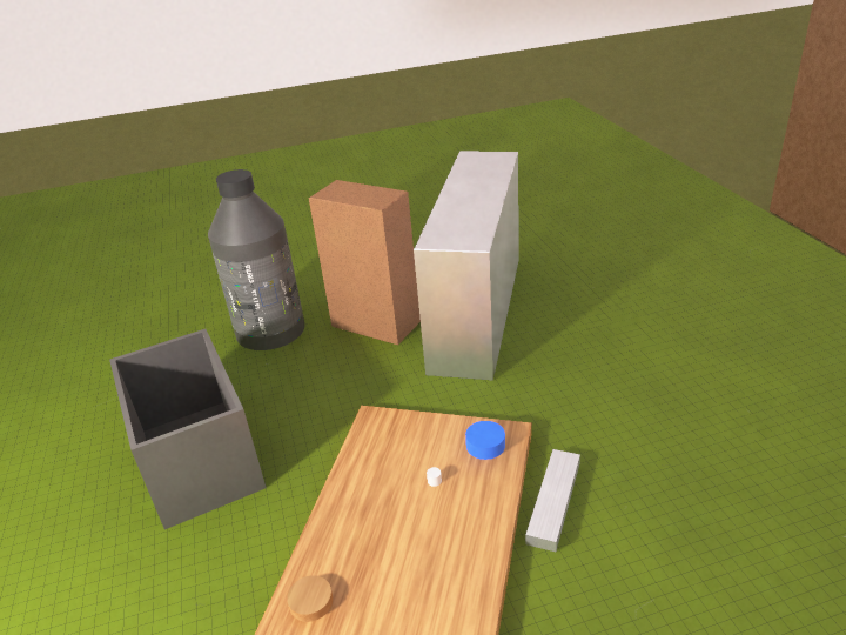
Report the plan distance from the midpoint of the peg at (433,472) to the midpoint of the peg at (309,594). 11.8cm
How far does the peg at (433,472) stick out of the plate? 0.8cm
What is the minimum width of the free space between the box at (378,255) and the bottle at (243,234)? 2.7cm
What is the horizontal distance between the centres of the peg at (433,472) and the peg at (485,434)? 5.0cm
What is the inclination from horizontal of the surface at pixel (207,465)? 90°
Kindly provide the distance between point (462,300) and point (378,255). 9.1cm
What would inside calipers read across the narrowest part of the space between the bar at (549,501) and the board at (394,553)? 0.8cm
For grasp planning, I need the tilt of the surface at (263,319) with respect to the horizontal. 90°
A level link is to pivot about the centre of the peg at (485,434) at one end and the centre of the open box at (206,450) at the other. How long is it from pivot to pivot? 22.1cm
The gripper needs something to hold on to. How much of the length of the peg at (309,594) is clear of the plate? 0.7cm
